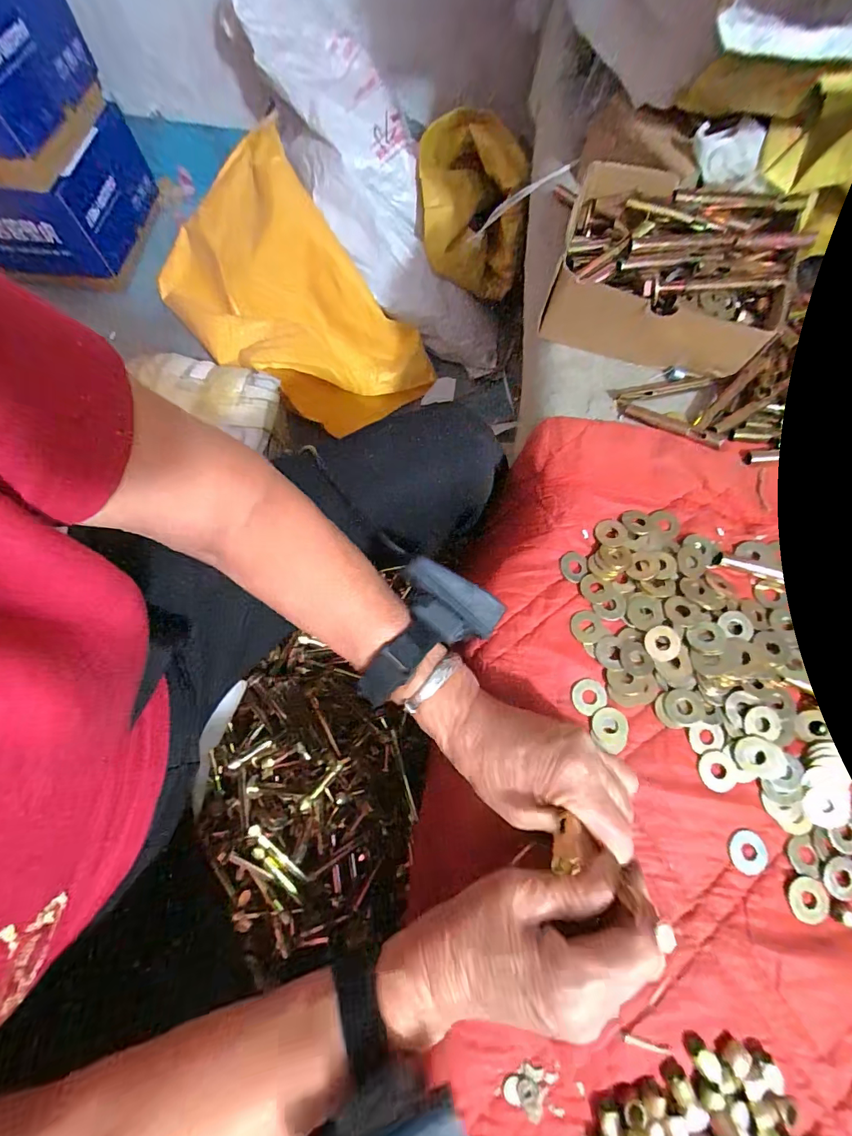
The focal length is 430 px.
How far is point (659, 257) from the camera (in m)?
0.35
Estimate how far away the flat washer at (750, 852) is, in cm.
28.0
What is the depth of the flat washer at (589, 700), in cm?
31.0
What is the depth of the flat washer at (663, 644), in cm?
31.4
